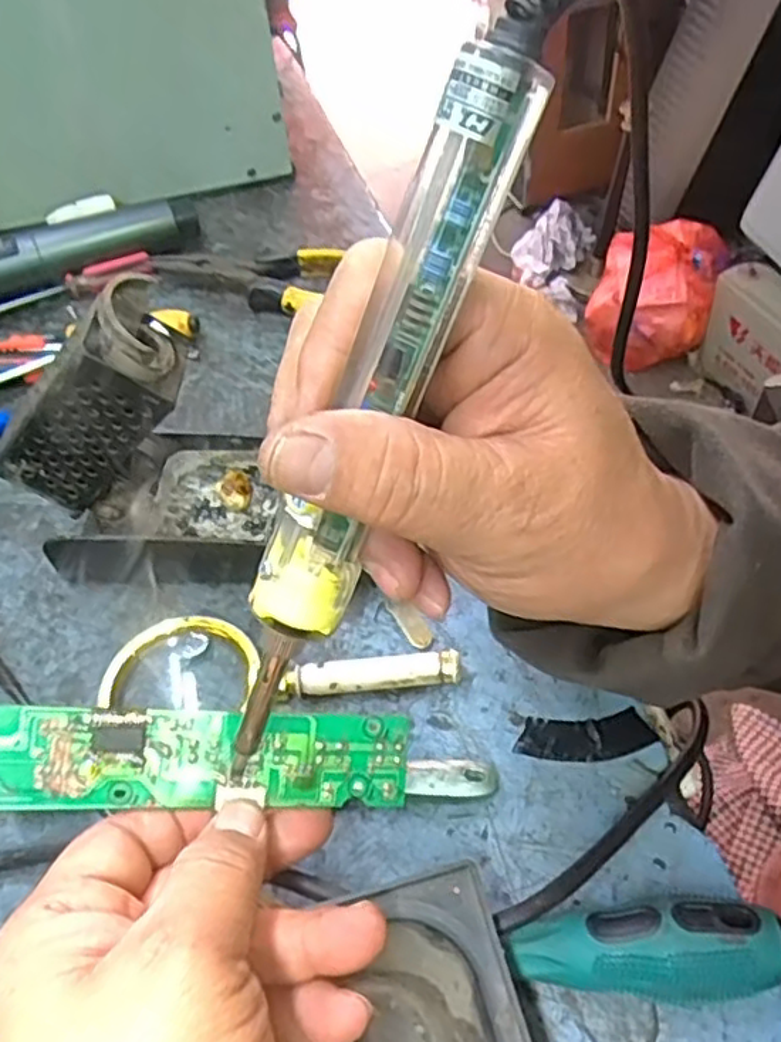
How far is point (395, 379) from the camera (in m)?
0.20
